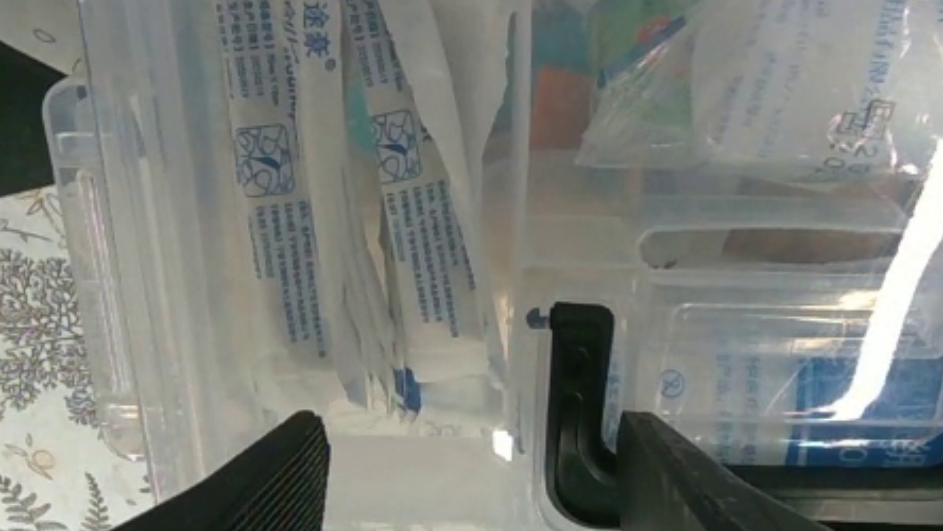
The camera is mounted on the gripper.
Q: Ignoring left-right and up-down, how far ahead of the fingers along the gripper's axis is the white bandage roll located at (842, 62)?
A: 0.03 metres
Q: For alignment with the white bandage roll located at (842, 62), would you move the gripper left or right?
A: right
